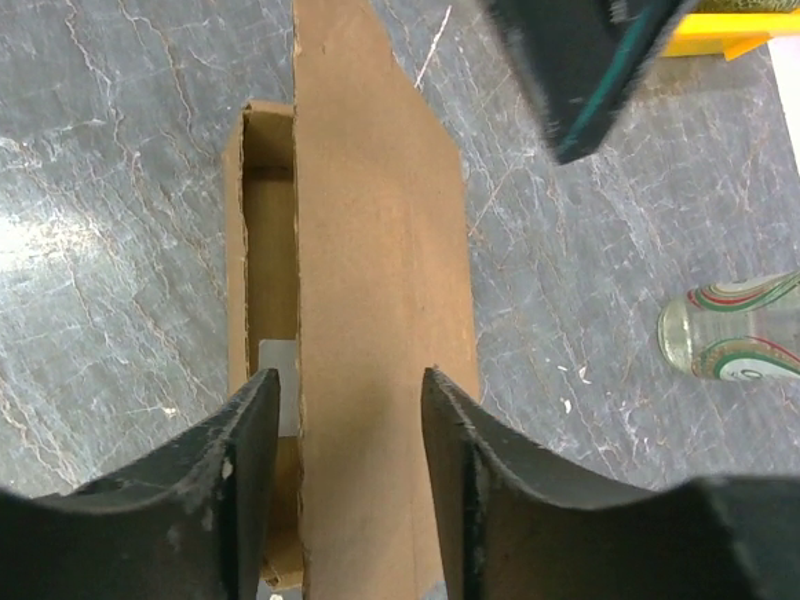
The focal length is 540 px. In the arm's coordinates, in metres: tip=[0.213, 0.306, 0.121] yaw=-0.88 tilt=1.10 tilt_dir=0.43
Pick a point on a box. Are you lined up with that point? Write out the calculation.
Box: pixel (349, 260)
Where the gripper would land, going straight down: (347, 383)
Offset right in the image: about 0.002 m
Offset up in the image: about 0.035 m
Image right, in the arm's axes = (cos(yaw), sin(yaw)) = (cos(-0.88), sin(-0.88)) = (0.637, -0.771)
Image up, in the arm's axes = (-sin(yaw), cos(yaw)) = (0.771, 0.637)
Move = offset right * image right + offset up * image up = 0.002 * (0.637, -0.771) + 0.035 * (0.771, 0.637) = (0.028, 0.021) m
Target = tip + move = (0.213, 0.306) + (0.028, 0.021) = (0.241, 0.327) m
Length of the move = sqrt(0.028^2 + 0.021^2) = 0.035 m
Lined up (within 0.02 m)? 0.035 >= 0.02, so no
